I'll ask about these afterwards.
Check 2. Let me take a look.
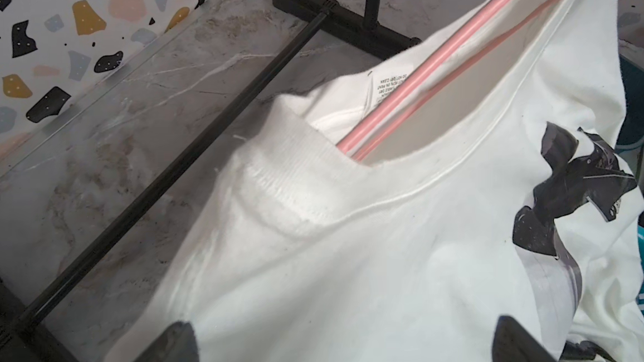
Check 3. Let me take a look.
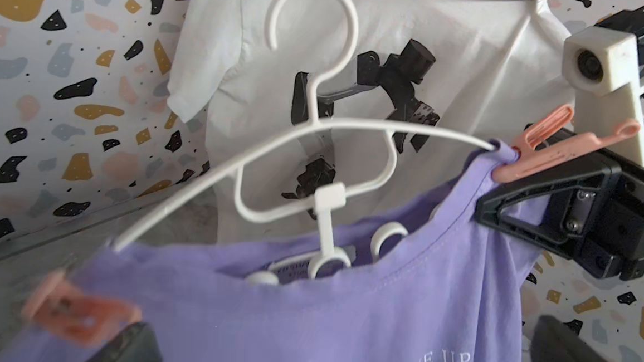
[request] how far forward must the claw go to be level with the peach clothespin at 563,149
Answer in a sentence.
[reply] Along the tool axis, the peach clothespin at 563,149 sits beyond the tool tip by 133 mm.
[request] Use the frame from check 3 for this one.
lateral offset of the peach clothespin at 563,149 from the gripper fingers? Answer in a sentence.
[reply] The lateral move that lines the hand up with the peach clothespin at 563,149 is 131 mm to the right.
